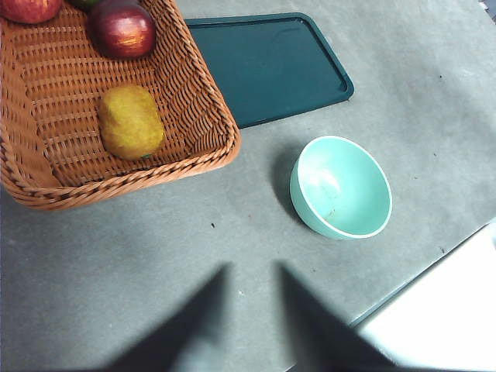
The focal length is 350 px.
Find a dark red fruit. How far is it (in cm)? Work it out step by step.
Pixel: (123, 29)
Edge pixels: (87, 29), (155, 29)
Span in the image = 155 - 87 = 68 px
Actual span: about 6.8 cm
Depth = focal length * actual span / span in the image = 350 * 6.8 / 68 = 35.0 cm
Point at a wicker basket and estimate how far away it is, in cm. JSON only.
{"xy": [202, 146], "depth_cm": 35.8}
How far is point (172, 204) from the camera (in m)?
0.351
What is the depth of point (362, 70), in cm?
57.0
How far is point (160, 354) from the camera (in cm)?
7.1
